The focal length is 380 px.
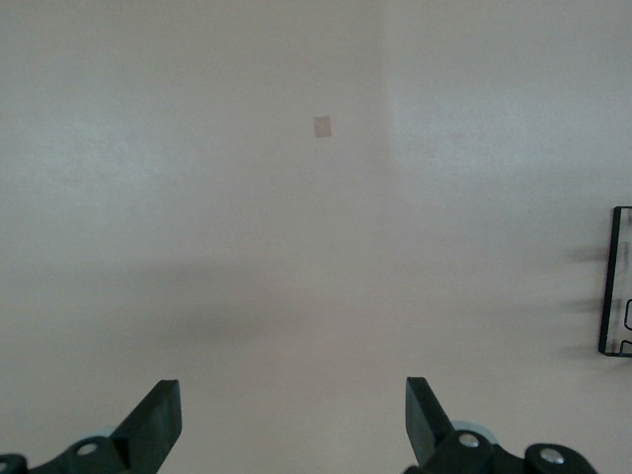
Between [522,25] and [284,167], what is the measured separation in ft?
1.28

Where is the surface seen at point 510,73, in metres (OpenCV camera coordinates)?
(0.272, -0.239, 0.541)

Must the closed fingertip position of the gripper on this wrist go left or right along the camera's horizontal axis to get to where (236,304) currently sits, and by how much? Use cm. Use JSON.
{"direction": "left", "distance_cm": 11.7}

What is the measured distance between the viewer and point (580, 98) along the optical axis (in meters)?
0.54

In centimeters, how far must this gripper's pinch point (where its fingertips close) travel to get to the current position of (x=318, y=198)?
42.4

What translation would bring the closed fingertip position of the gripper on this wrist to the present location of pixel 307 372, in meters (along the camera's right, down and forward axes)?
(-0.008, 0.145, 0.437)

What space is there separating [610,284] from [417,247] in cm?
29.7

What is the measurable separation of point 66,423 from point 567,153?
888 millimetres

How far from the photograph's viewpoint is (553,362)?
58.8 cm

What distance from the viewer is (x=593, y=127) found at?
1.792 ft

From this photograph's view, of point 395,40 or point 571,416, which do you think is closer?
point 395,40

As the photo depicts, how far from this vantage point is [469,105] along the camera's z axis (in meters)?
0.55

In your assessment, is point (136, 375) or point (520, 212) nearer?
point (520, 212)

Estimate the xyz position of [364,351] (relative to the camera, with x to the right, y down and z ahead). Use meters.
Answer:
(0.071, 0.171, 0.595)

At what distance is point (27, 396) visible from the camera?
62.0 centimetres

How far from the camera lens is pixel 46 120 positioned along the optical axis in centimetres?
56.7

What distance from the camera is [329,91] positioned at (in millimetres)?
551

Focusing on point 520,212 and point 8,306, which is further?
point 8,306

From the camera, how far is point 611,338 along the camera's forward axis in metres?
0.58

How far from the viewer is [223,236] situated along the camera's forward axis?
1.904ft

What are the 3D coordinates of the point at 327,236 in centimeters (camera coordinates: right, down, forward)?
(1.2, -0.7, 57.6)

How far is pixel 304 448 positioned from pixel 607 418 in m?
0.48

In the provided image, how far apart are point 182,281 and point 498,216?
0.49m

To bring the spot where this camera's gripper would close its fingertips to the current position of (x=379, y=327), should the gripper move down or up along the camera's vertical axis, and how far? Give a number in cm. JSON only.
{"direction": "down", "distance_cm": 7.0}

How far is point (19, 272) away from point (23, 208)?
10.0 centimetres
